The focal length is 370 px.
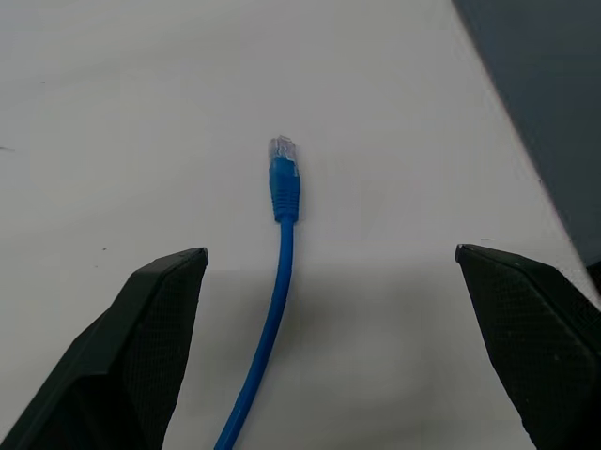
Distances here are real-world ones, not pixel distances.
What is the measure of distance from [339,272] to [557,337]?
77 mm

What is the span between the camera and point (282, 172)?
13.8 centimetres

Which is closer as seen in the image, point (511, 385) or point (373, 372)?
point (511, 385)

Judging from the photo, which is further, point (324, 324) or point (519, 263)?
point (324, 324)

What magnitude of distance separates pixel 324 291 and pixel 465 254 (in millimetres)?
52

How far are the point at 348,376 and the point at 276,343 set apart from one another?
1.02 inches

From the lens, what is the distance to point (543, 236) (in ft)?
0.48

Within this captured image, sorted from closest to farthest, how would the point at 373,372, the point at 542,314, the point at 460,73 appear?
the point at 542,314 → the point at 373,372 → the point at 460,73

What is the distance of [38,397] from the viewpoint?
0.186ft

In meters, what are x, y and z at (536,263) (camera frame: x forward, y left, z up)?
(0.076, -0.050, -0.008)

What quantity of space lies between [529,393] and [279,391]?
7.3 centimetres

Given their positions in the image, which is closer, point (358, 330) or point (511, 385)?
point (511, 385)

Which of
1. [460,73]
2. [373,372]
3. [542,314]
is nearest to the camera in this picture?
[542,314]

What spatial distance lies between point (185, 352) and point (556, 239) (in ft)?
0.47

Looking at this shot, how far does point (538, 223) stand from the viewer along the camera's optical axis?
0.15m

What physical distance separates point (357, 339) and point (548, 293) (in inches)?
2.69

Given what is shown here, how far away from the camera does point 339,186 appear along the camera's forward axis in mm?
147

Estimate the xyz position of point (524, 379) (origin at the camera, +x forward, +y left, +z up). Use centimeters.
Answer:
(7.3, -4.5, -3.0)

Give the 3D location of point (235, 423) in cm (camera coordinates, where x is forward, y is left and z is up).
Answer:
(11.2, 1.8, -6.0)

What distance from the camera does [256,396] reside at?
0.388ft

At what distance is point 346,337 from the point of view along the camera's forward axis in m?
0.13

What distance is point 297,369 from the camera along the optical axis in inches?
4.80

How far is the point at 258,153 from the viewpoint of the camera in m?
0.15
